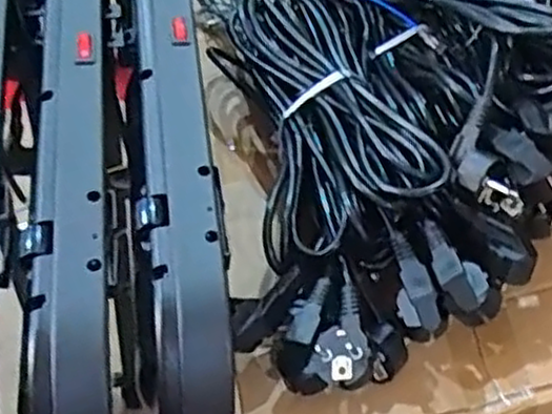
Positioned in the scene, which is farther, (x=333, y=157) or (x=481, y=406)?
(x=333, y=157)

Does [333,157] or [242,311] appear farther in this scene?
[333,157]

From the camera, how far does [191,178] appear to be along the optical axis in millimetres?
495

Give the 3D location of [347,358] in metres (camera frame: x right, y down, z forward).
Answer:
(0.043, 0.091, 0.464)

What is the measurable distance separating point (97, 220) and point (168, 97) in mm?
104

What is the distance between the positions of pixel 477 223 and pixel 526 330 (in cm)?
8.8

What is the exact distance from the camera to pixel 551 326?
20.79 inches

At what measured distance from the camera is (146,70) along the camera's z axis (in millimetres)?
546

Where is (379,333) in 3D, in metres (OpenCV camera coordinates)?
(0.067, 0.083, 0.503)

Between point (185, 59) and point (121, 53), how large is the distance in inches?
10.77

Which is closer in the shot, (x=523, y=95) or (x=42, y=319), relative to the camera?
(x=42, y=319)

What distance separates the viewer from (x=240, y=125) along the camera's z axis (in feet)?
2.158

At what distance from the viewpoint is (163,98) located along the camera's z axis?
1.767 ft

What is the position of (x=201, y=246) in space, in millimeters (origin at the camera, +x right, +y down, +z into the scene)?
(-44, 23, 469)

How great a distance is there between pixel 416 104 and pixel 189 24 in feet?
0.591

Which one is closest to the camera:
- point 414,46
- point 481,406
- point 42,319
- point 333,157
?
point 42,319

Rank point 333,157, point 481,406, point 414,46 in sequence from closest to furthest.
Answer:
point 481,406 → point 333,157 → point 414,46

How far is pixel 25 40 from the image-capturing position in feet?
2.631

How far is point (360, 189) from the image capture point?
54.1 cm

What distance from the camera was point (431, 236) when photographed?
50.8cm

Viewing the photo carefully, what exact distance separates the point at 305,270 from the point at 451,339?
114 mm

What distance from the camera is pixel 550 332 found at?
526mm

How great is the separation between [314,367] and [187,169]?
0.483ft
